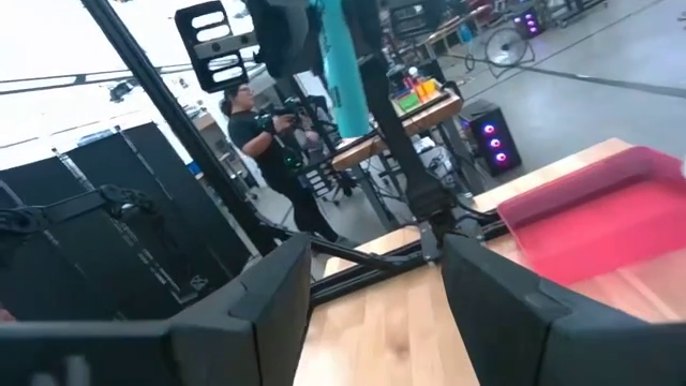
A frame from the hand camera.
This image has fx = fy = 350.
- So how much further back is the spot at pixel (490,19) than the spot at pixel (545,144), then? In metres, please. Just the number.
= 2.15
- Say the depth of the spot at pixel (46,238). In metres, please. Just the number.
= 1.93
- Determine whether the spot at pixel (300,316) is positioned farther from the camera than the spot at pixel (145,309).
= no
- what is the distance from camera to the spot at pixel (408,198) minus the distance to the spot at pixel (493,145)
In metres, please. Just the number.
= -2.00
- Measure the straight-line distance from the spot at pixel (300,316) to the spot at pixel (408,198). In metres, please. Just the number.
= 0.60
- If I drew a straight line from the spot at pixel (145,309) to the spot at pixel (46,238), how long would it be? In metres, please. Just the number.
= 0.74
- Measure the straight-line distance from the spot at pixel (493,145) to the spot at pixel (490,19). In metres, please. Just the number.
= 3.16
